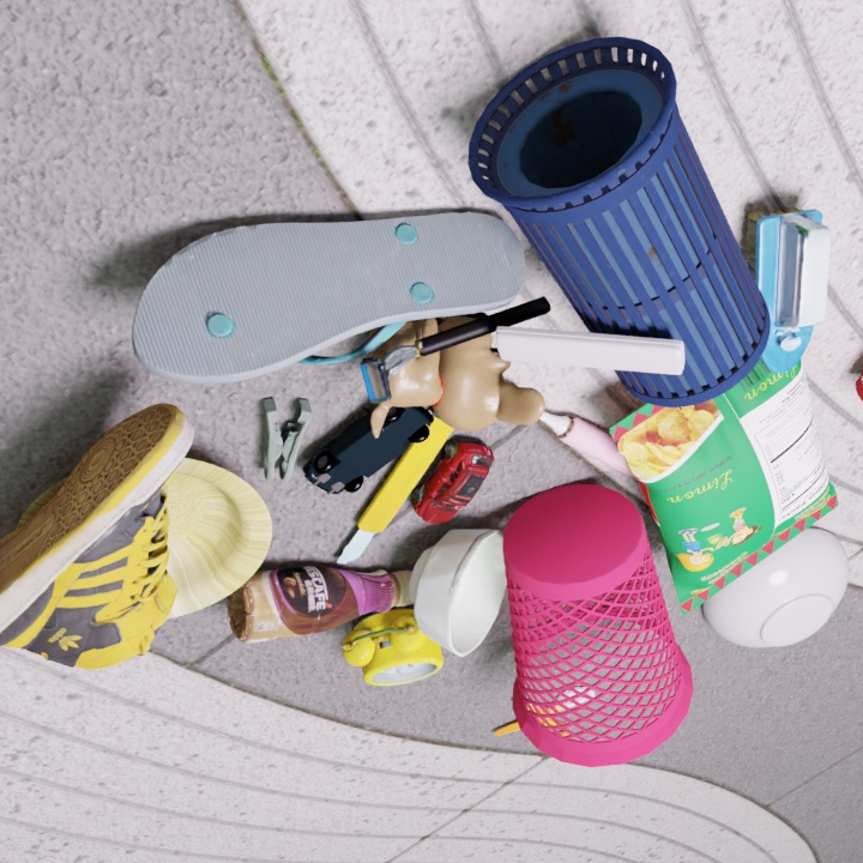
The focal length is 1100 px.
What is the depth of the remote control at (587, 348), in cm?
76.1
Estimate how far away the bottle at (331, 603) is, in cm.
97.3
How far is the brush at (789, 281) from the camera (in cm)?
87.9
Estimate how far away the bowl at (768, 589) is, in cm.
123.7
